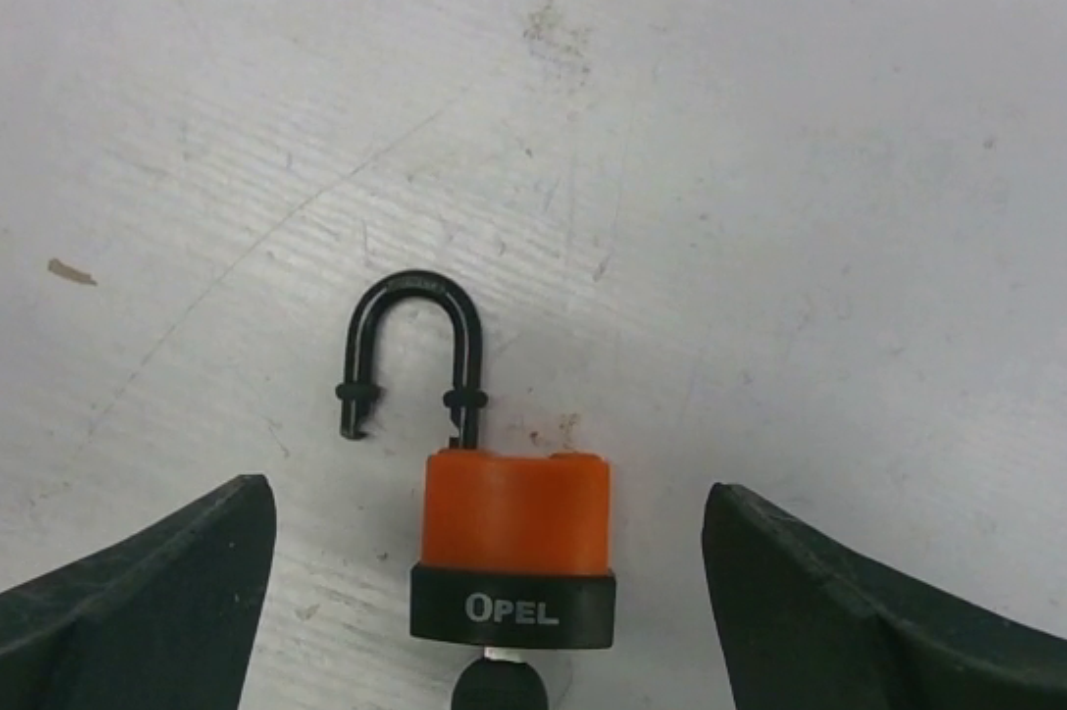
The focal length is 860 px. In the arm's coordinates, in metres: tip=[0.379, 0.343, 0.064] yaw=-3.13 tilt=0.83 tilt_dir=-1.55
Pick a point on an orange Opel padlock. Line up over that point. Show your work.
Orange Opel padlock: pixel (512, 579)
Where the gripper would land: (489, 468)
Gap right in the picture ≈ 0.006 m
Gap up in the picture ≈ -0.024 m
Picture right, in the arm's axes = (cos(yaw), sin(yaw)) = (cos(-3.13), sin(-3.13)) = (-1.000, -0.012)
Picture up, in the arm's axes = (-sin(yaw), cos(yaw)) = (0.012, -1.000)
Move = gap right · picture right + gap up · picture up = 0.006 · (-1.000, -0.012) + (-0.024) · (0.012, -1.000) = (-0.006, 0.024) m
Goal = tip + move = (0.379, 0.343) + (-0.006, 0.024) = (0.373, 0.367) m
Distance to move = √((-0.006)² + 0.024²) = 0.025 m
Already lined up (within 0.02 m)? 0.025 ≥ 0.02, so no
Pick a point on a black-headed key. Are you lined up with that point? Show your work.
Black-headed key: pixel (501, 703)
Where the gripper would land: (489, 468)
Gap right in the picture ≈ 0.003 m
Gap up in the picture ≈ -0.055 m
Picture right, in the arm's axes = (cos(yaw), sin(yaw)) = (cos(-3.13), sin(-3.13)) = (-1.000, -0.012)
Picture up, in the arm's axes = (-sin(yaw), cos(yaw)) = (0.012, -1.000)
Move = gap right · picture right + gap up · picture up = 0.003 · (-1.000, -0.012) + (-0.055) · (0.012, -1.000) = (-0.004, 0.055) m
Goal = tip + move = (0.379, 0.343) + (-0.004, 0.055) = (0.375, 0.398) m
Distance to move = √((-0.004)² + 0.055²) = 0.055 m
Lined up (within 0.02 m)? 0.055 ≥ 0.02, so no
